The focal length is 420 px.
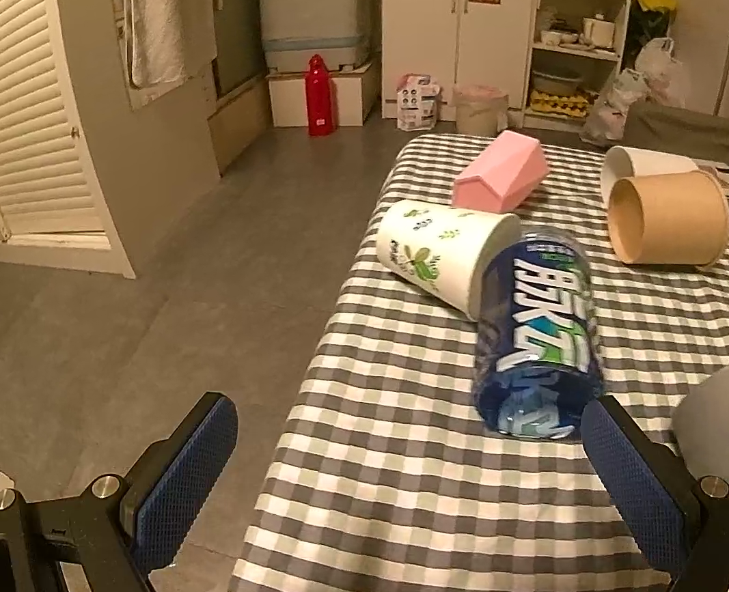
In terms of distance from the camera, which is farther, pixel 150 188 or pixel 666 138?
pixel 150 188

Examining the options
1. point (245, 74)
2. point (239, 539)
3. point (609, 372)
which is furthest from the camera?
point (245, 74)

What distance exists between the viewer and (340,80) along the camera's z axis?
1776 mm

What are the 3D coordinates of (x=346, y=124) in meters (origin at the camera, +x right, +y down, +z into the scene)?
(-0.099, -0.834, 1.937)

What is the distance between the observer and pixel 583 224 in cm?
35.4

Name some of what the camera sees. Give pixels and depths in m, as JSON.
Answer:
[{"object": "brown paper tub", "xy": [670, 228], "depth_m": 0.258}, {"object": "white leaf-printed paper cup", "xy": [441, 255], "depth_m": 0.245}, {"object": "pink house-shaped box", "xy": [499, 180], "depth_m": 0.324}]

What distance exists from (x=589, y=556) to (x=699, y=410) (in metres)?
0.09

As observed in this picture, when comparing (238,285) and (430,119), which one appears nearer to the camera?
(238,285)

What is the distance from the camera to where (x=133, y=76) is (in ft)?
3.10

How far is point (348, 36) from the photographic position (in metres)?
1.65

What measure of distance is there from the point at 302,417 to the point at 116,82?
1.14 meters

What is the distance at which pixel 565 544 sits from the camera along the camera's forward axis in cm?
15.6

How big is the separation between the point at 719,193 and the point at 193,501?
388 mm

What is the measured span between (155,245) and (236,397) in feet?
2.19

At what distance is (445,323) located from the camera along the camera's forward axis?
27.1 centimetres

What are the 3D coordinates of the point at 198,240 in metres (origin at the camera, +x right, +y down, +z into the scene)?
(-0.537, -0.174, 1.273)

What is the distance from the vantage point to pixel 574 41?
5.372ft

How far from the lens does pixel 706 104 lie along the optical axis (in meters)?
1.24
